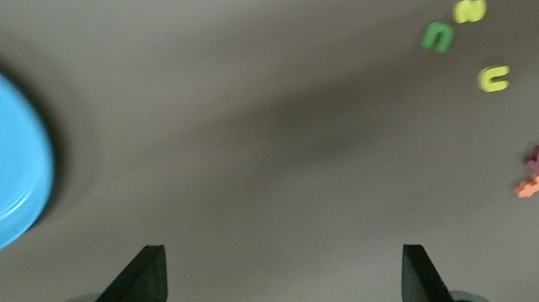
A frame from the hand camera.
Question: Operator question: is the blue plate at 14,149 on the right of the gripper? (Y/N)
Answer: N

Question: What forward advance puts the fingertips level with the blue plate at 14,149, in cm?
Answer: 16.5 centimeters ahead.

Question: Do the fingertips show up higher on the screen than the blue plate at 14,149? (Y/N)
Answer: N.

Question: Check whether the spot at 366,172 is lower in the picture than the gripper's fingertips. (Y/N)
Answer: N.

